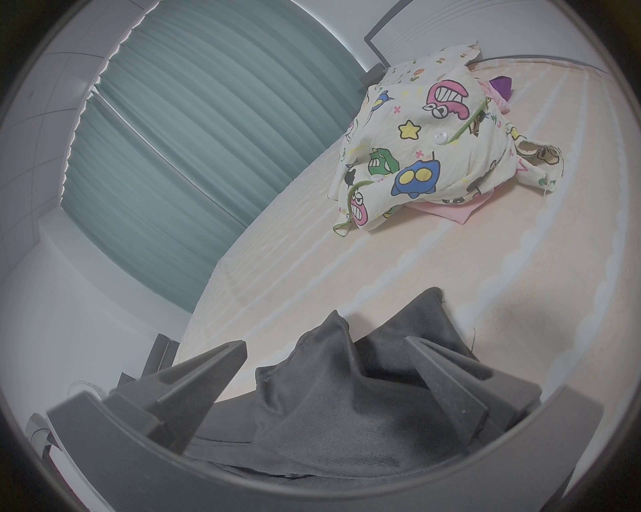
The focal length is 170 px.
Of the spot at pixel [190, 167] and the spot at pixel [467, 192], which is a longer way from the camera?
the spot at pixel [190, 167]

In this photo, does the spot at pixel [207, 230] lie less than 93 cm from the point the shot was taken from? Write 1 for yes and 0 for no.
0

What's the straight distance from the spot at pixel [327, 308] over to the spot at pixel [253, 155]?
145.5 cm

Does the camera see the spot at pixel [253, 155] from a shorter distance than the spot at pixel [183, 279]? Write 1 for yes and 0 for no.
1

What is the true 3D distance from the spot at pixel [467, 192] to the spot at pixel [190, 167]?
173.4 cm

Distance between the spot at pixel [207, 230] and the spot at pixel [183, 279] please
77.0 cm

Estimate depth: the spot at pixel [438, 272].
13.2 cm

